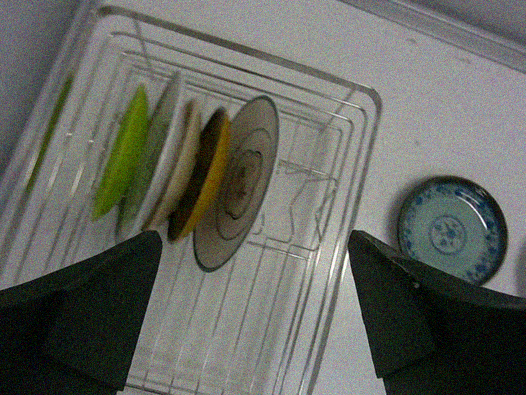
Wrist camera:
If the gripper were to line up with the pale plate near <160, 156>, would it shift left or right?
It's left for the pale plate near <160, 156>.
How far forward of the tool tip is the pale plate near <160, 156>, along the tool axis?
Around 0.096 m forward.
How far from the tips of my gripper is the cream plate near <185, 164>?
I'd put it at 0.140 m.
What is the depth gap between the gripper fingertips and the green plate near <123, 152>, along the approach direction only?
Looks like 0.118 m.
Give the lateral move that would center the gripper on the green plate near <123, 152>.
0.111 m to the left, approximately.
